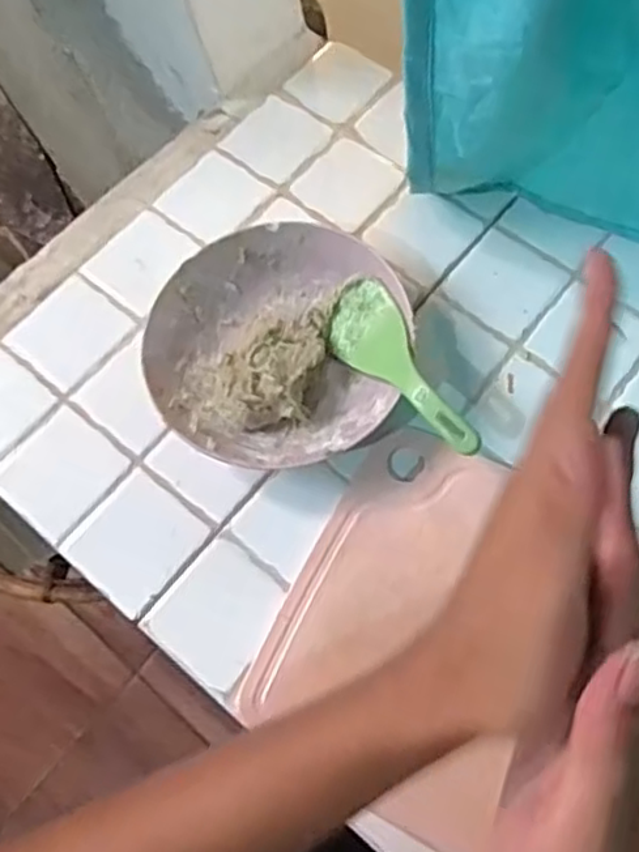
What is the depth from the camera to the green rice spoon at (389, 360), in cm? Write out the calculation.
Opposite edges: (353, 281), (461, 454)
Real span across the view ≈ 14.6 cm
Apparent span = √((461 − 353)² + (454 − 281)²) = 204 px
Focal length ≈ 790 px
Depth = focal length × real span / apparent span = 790 × 14.6 / 204 = 56.5 cm
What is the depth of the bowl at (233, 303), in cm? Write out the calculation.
Opposite edges: (142, 336), (412, 335)
Real span across the view ≈ 20.6 cm
Apparent span = √((412 − 142)² + (336 − 335)²) = 270 px
Depth = focal length × real span / apparent span = 790 × 20.6 / 270 = 60.3 cm
